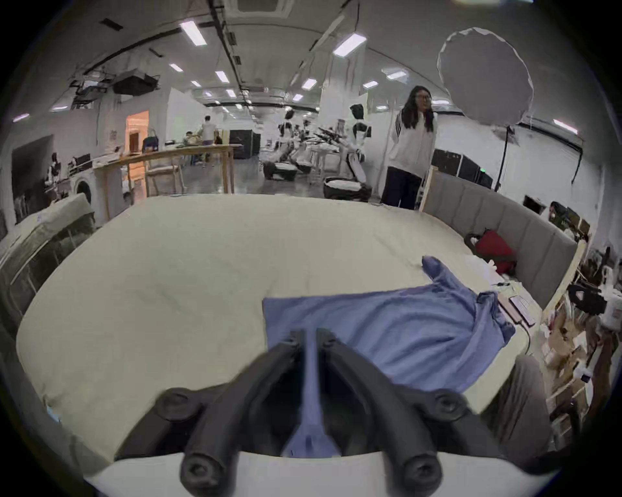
estimated depth of point (x=331, y=259): 20.0 in
point (x=305, y=216) distance to camera: 30.8 in
depth to point (x=385, y=260): 21.4 in
farther target (point (x=197, y=241), point (x=195, y=336)): point (x=197, y=241)
